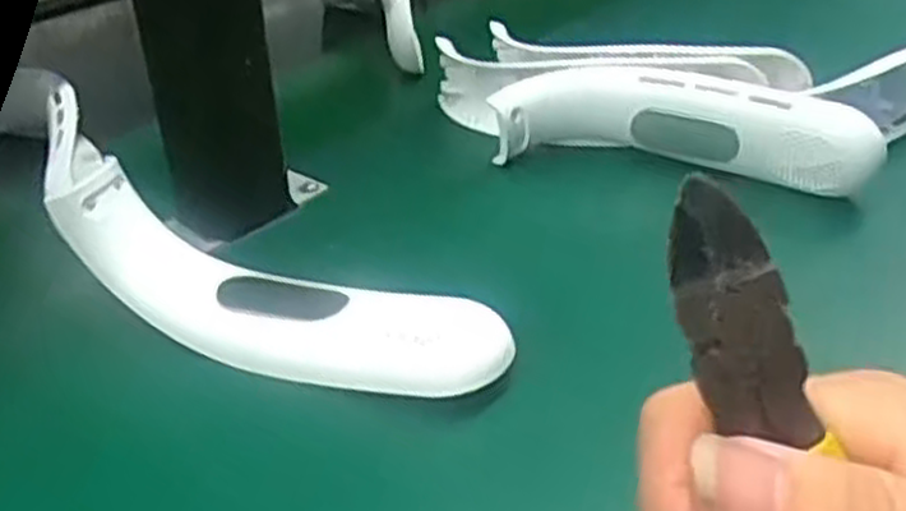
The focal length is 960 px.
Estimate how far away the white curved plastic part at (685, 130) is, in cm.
52.5
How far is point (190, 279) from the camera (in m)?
0.378
